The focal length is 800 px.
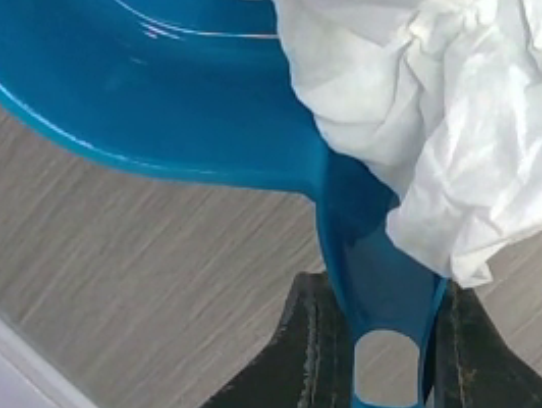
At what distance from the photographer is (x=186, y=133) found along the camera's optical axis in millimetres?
116

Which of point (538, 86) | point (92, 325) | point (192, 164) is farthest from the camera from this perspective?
point (92, 325)

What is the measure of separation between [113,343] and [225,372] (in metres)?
0.066

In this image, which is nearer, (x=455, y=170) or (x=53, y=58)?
(x=455, y=170)

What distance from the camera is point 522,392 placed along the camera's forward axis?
86 millimetres

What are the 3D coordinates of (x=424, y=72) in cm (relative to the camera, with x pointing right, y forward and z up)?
(1.8, 9.4, 1.6)

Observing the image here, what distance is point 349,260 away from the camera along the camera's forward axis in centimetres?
12.3

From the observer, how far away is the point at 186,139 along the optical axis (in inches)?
4.55

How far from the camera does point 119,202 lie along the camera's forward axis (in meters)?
0.429

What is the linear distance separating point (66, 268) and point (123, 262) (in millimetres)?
35

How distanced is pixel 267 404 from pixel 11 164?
385mm

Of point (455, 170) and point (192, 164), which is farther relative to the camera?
point (192, 164)

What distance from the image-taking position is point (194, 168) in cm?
11.3

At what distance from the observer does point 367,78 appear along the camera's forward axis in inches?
3.80

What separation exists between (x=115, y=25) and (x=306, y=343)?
0.186 feet

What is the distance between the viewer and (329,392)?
0.091 meters

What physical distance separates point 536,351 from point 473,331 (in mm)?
289

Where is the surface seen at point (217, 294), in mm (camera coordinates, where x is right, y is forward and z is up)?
(-26, 426, -47)

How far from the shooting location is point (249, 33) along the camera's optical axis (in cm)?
12.6

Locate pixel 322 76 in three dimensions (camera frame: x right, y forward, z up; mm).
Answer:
(6, 97, 15)

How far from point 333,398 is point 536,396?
0.023 metres

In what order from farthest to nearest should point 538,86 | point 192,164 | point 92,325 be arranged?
point 92,325, point 192,164, point 538,86
